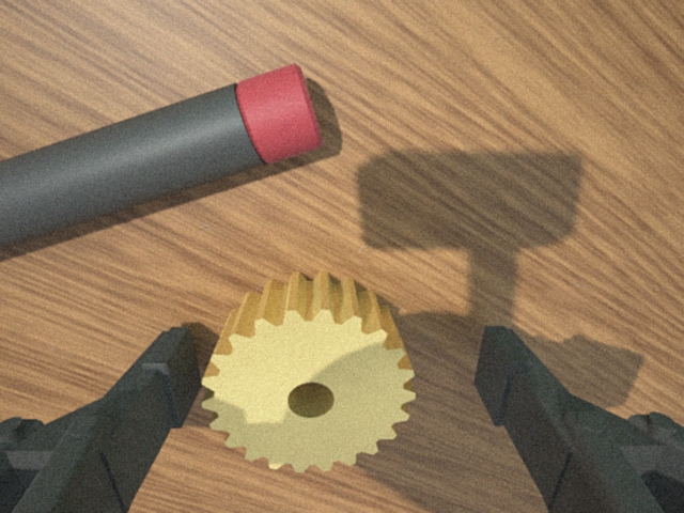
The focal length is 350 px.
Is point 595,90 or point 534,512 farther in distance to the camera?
point 534,512

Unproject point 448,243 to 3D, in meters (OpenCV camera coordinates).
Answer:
(0.032, -0.004, 0.105)

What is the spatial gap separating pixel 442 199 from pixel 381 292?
0.034 m

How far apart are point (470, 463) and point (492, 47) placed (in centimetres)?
15.1

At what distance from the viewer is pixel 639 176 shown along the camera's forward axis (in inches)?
3.96

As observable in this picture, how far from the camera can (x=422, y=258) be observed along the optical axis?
0.106 metres

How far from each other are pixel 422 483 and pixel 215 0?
0.592ft

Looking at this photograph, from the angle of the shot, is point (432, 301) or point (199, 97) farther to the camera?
point (432, 301)

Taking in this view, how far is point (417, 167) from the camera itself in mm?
95

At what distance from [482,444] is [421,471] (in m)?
0.028

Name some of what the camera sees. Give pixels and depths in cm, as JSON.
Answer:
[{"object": "marker", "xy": [157, 155], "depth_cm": 7.2}, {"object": "gear", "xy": [302, 357], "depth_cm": 9.0}]

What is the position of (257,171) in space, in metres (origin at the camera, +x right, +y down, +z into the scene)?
(-0.023, -0.023, 0.093)

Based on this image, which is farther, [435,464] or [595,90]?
[435,464]

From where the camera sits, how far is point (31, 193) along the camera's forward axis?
2.89 inches

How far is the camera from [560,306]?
0.383 ft

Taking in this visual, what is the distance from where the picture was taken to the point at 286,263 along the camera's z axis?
104 mm

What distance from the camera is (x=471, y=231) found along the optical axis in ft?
0.340

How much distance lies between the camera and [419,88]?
0.087m
